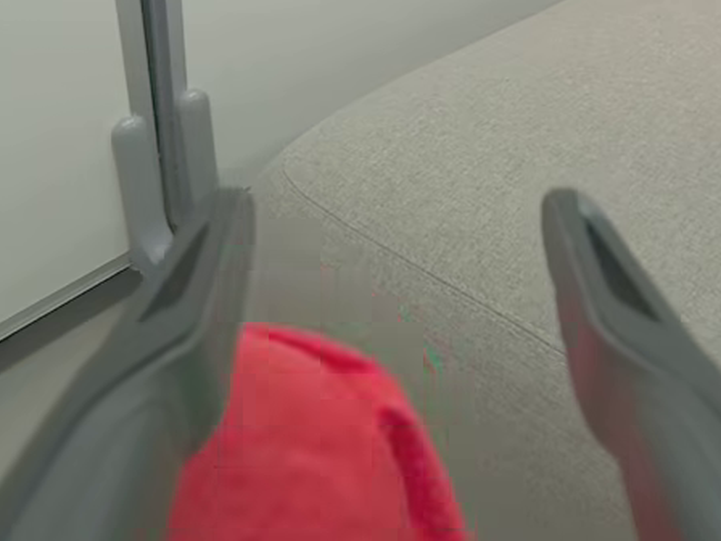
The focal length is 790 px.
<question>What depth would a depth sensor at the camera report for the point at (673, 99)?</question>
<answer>0.596 metres.</answer>
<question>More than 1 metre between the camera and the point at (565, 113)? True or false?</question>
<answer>False.</answer>
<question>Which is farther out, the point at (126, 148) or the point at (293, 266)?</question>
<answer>The point at (126, 148).</answer>
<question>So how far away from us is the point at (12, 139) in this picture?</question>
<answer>0.721 metres.</answer>
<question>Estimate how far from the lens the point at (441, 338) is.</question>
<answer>0.479 metres.</answer>
